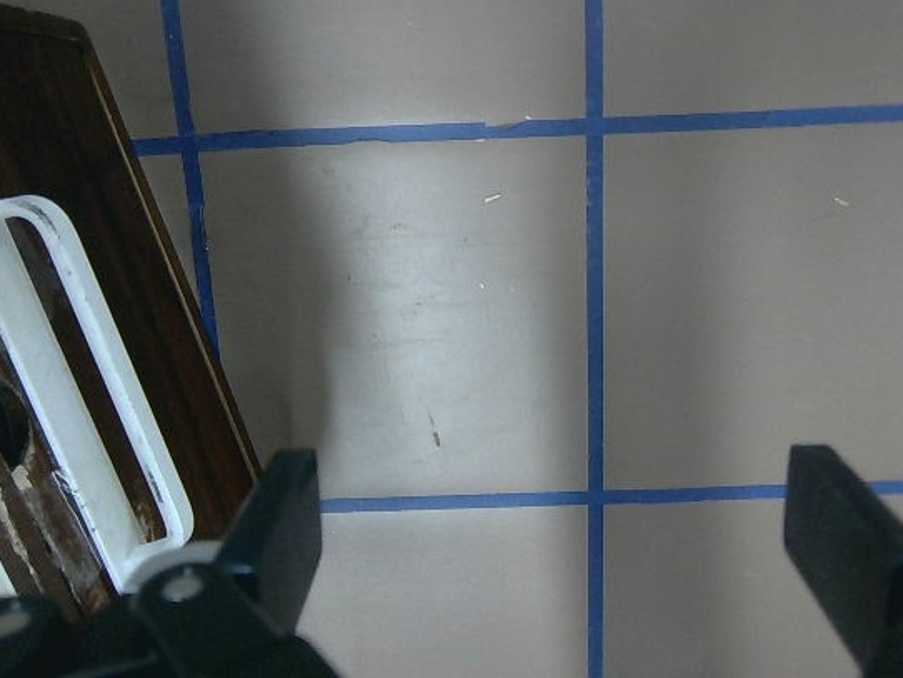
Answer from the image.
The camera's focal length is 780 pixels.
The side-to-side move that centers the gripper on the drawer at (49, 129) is 23.1 centimeters left.
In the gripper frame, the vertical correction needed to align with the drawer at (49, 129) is 6.3 centimeters up.
